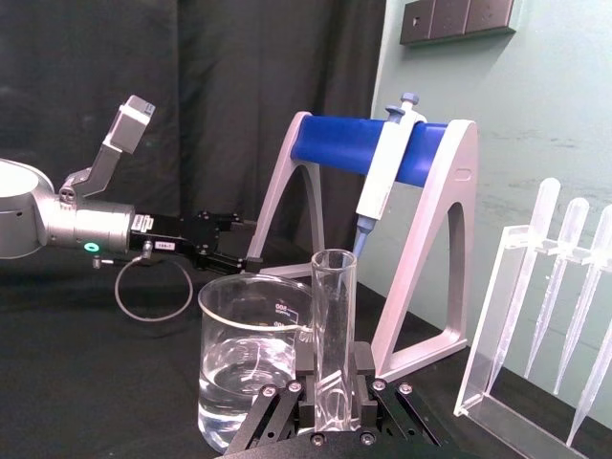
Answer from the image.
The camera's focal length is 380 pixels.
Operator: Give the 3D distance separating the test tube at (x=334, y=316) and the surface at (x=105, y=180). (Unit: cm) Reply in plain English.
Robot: I get 32.9 cm.
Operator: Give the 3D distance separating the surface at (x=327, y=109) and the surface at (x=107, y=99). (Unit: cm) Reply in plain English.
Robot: I get 49.7 cm.
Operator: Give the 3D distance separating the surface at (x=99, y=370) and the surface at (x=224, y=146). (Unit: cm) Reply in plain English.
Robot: I get 61.0 cm.
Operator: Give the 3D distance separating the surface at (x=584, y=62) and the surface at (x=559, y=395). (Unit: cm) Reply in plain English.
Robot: I get 57.3 cm.
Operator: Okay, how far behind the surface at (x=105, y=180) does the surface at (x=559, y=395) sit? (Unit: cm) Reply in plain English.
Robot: Depth difference is 29.3 cm.
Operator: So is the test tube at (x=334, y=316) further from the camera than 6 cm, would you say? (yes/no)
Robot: yes
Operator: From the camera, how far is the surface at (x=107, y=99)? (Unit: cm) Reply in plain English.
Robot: The camera is 72.9 cm from the surface at (x=107, y=99).
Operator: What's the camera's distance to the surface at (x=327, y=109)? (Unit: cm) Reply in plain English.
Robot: The surface at (x=327, y=109) sits about 95.1 cm away.
